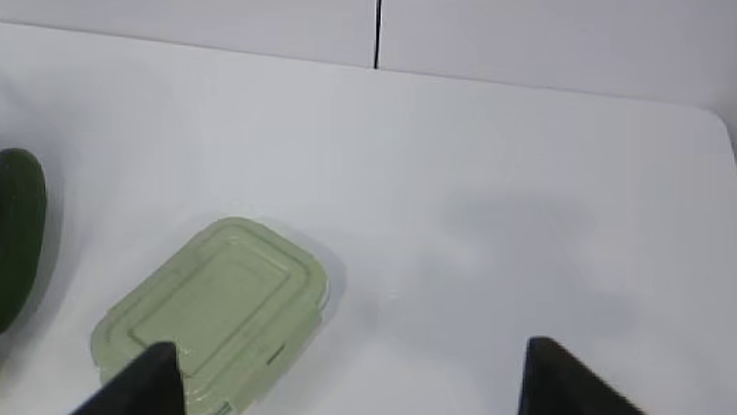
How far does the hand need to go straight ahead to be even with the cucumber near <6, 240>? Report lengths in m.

0.36 m

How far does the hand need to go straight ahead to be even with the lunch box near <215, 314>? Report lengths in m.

0.28 m

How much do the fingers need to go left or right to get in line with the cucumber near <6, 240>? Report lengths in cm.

24 cm left

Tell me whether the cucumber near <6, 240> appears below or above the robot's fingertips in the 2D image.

above

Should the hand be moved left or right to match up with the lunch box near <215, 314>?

left

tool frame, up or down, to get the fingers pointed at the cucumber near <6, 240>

down

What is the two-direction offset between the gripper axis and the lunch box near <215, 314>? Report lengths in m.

0.08 m left; 0.15 m down

